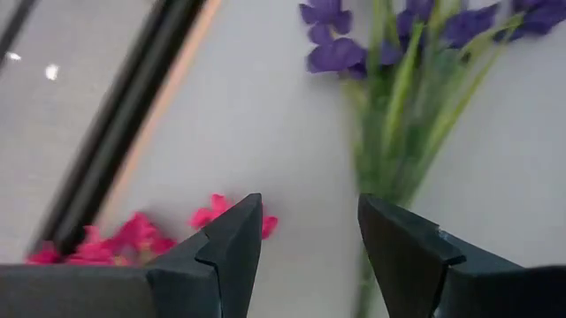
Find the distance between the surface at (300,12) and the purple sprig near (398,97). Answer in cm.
8.9 cm.
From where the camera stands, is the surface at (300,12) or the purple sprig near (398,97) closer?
The purple sprig near (398,97).
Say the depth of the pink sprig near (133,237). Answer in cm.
17.7 cm.
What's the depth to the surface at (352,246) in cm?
18.1 cm.
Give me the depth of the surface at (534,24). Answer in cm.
18.0 cm.
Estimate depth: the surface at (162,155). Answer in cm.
19.2 cm.
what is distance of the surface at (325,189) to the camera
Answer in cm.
18.5 cm.
